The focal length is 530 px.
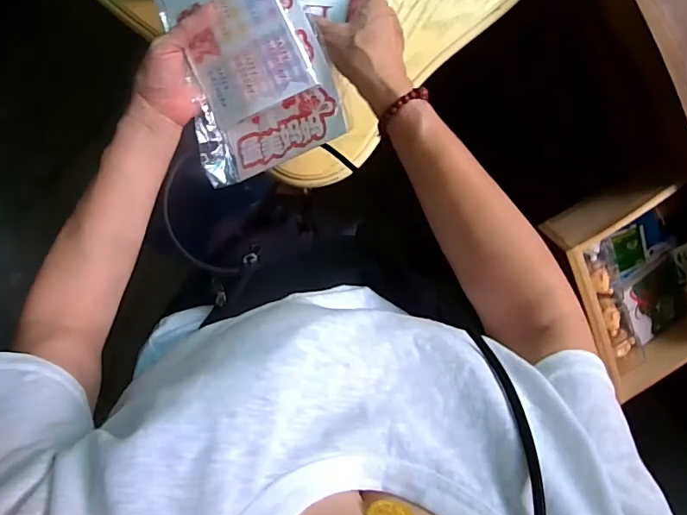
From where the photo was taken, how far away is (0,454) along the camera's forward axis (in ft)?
0.640

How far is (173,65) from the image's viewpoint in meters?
0.412

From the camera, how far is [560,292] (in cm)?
34.6

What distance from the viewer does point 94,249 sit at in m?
0.372

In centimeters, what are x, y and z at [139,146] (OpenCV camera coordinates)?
(-16.6, -8.8, 40.5)

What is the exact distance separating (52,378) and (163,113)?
24.4 cm

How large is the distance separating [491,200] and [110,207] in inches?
11.27

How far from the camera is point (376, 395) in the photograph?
0.908ft

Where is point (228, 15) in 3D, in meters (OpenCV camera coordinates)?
(-0.092, -0.199, 0.399)

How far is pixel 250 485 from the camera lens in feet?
0.678

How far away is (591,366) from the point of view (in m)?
0.307

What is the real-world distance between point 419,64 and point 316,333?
388mm

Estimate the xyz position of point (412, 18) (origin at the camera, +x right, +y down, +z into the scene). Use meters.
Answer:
(0.084, -0.258, 0.543)

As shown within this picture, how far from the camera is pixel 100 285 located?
37.5cm

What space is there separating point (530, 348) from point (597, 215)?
38.0 cm

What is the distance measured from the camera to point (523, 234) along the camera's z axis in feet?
1.179
